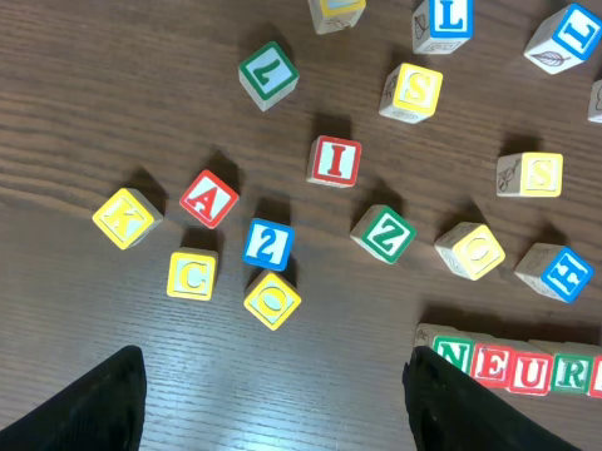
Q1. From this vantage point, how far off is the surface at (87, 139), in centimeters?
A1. 28 centimeters

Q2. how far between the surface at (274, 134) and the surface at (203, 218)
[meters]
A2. 0.08 meters

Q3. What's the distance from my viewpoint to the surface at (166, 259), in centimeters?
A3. 29 centimeters

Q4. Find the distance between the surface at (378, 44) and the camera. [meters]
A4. 0.31 meters

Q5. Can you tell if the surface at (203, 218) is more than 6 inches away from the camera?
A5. yes

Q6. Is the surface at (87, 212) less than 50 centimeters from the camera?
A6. yes

